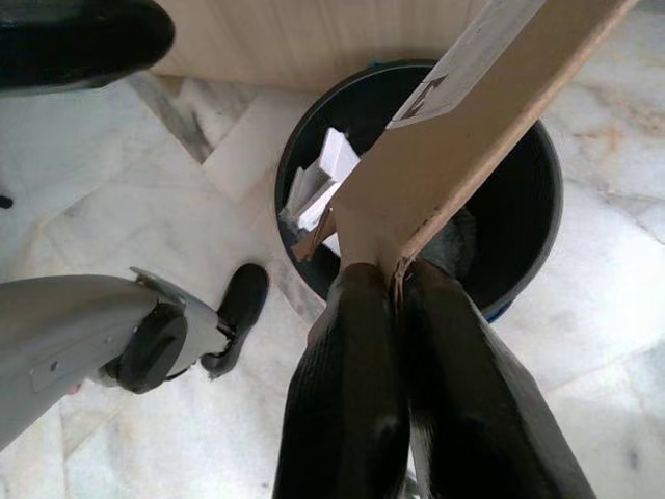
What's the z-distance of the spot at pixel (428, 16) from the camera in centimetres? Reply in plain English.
About 41.5 centimetres from the camera.

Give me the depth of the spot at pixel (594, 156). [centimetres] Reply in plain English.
Its depth is about 67.2 centimetres.

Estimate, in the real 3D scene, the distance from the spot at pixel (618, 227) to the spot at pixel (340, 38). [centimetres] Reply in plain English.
roughly 51.9 centimetres

